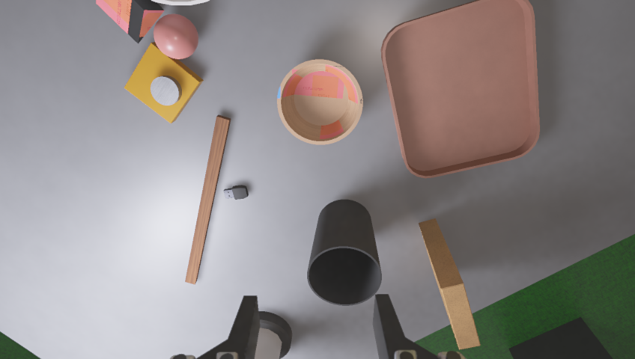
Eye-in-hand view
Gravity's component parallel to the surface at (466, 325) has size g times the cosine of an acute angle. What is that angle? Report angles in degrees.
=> 90
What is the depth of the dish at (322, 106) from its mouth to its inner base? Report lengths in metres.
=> 0.025
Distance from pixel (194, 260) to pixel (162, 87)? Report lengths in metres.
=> 0.243
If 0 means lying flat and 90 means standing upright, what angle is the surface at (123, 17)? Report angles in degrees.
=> 41
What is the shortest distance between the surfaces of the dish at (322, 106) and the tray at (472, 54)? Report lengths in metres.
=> 0.030
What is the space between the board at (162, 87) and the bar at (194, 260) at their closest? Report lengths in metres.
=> 0.035
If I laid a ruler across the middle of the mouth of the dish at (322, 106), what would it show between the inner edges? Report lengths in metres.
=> 0.082
